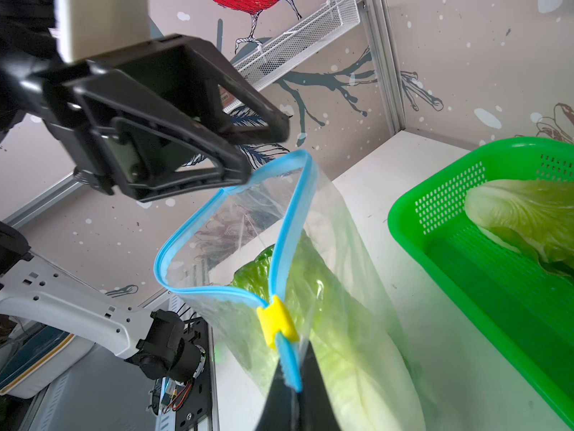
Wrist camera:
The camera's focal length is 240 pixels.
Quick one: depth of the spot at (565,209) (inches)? 10.9 inches
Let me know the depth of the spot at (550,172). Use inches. 13.9 inches
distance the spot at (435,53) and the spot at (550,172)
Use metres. 0.353 metres
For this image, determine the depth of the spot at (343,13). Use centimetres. 52.5 centimetres
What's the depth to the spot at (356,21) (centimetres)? 50.9 centimetres
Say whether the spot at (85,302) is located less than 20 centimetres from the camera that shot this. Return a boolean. False
